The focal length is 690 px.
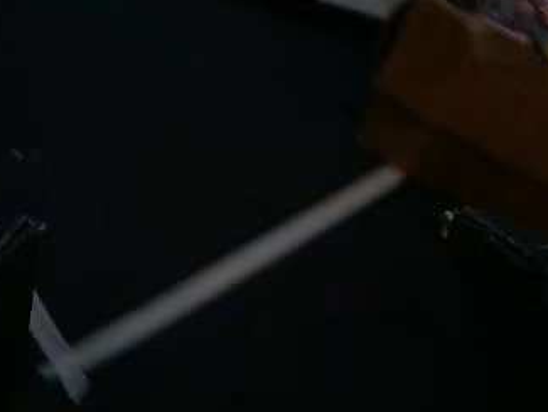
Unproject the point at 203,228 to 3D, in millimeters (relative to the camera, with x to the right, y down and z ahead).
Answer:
(-108, 34, 1061)

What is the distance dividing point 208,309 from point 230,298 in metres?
0.037

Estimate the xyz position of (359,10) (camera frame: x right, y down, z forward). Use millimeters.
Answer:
(164, -373, 1325)

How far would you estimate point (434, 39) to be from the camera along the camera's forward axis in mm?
969

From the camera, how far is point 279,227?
3.564 ft

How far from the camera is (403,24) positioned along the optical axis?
100.2 cm

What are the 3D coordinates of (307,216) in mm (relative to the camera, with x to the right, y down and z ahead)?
(52, 16, 1111)

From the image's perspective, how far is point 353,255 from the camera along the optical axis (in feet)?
3.547

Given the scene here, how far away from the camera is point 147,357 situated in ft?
3.036

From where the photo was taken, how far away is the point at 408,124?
3.619 feet

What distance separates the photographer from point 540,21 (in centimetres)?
90.1

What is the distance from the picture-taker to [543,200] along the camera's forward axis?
3.502ft

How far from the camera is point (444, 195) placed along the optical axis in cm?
117.8

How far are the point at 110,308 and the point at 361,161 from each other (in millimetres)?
497

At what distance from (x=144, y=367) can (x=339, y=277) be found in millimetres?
318
